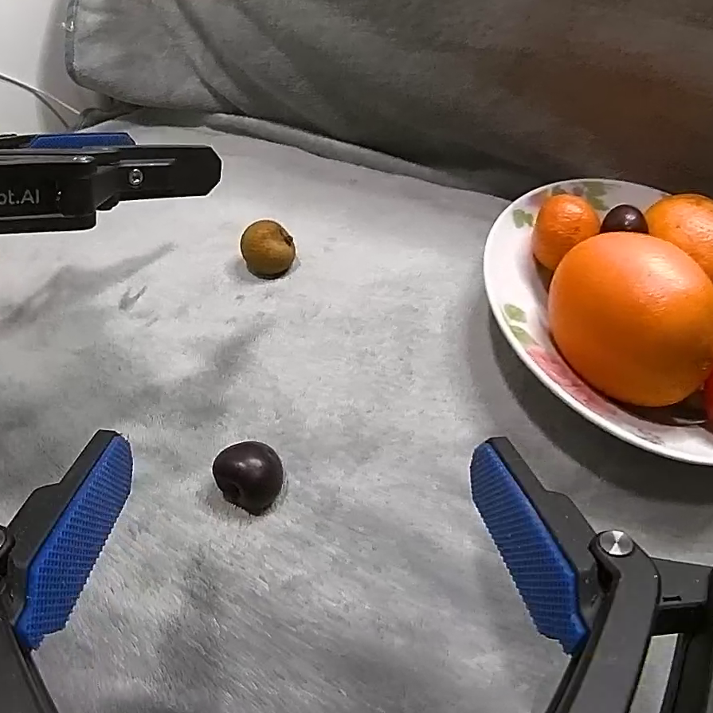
[request] Would the brown fruit at column 264, row 242 need a longer hook than the dark cherry at column 247, row 472 to pull it in to the camera?
[reply] yes
[request] Looking from the bottom of the picture upward, is the brown fruit at column 264, row 242 seen earlier than the dark cherry at column 247, row 472?
[reply] no
[request] Applying a synthetic depth-of-field filter focused right near the lens, which would lose less detail, the brown fruit at column 264, row 242 or the dark cherry at column 247, row 472?
[reply] the dark cherry
